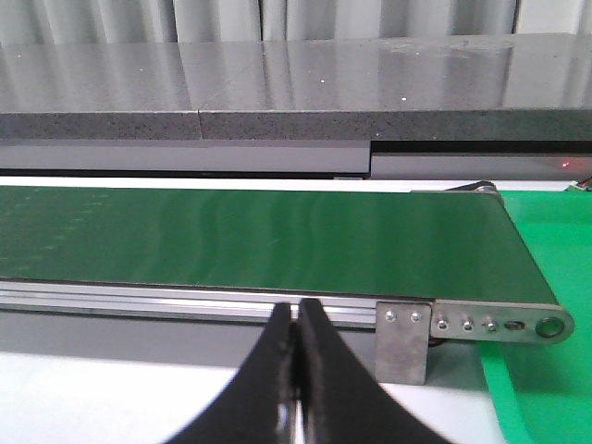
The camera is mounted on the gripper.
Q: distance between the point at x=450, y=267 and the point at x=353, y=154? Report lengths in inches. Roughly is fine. 12 in or so.
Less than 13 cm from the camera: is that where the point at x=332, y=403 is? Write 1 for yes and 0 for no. 1
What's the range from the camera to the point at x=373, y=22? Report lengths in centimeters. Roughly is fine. It's roughly 111 cm from the lens.
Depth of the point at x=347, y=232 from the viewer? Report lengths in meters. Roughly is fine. Somewhere near 0.36 m.
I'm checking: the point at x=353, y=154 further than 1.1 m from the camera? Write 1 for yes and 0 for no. 0
